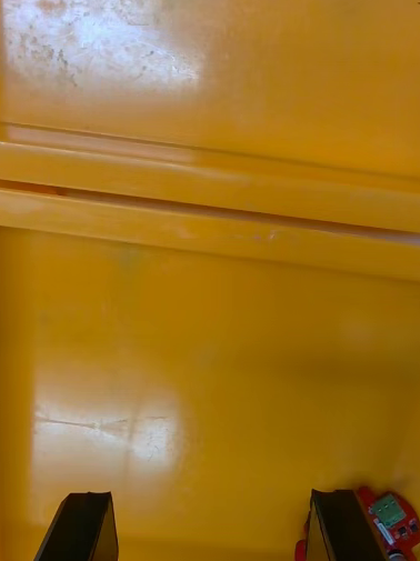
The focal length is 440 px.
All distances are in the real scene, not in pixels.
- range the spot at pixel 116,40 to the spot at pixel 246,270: 5.2 inches
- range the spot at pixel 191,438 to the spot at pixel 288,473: 2.7 inches
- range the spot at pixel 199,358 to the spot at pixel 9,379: 4.7 inches
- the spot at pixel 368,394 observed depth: 10.4 inches
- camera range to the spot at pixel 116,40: 8.4 inches
